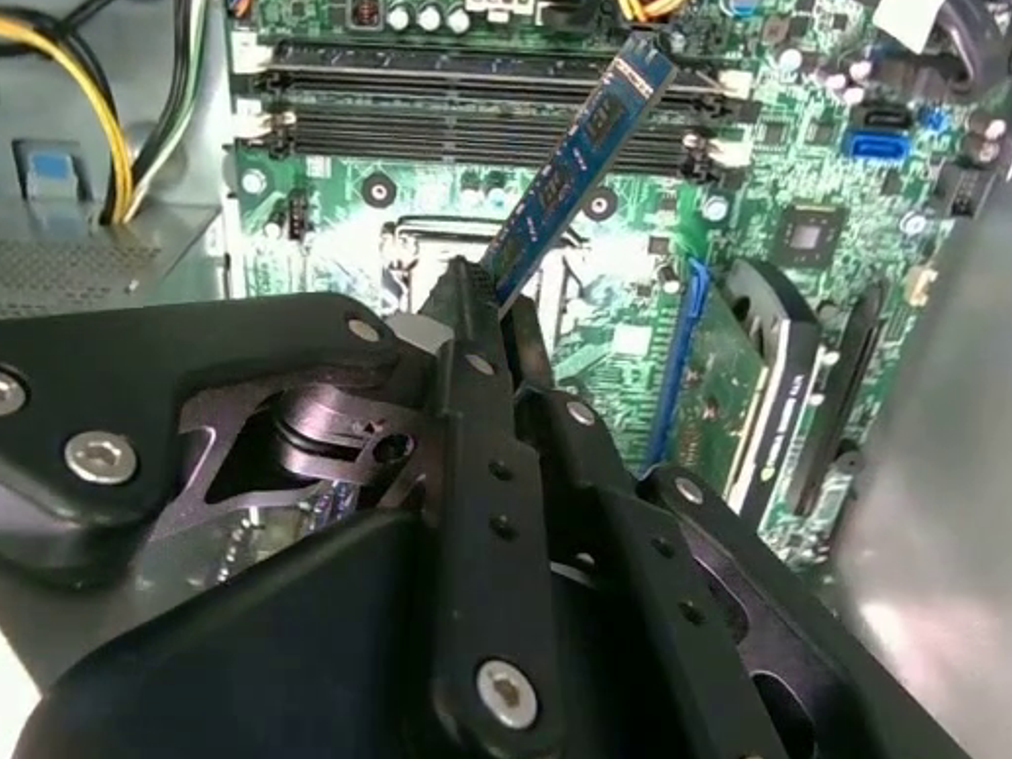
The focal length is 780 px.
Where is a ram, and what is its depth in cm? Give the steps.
Position in the image: (587, 175)
Edge pixels: (496, 287), (656, 48)
Apparent span = √((656 − 496)² + (287 − 48)²) = 288 px
Real span ≈ 5.5 cm
Distance from the camera = focal length × real span / apparent span = 780 × 5.5 / 288 = 14.9 cm
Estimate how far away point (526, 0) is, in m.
0.212
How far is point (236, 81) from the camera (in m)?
0.234
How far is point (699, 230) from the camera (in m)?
0.266
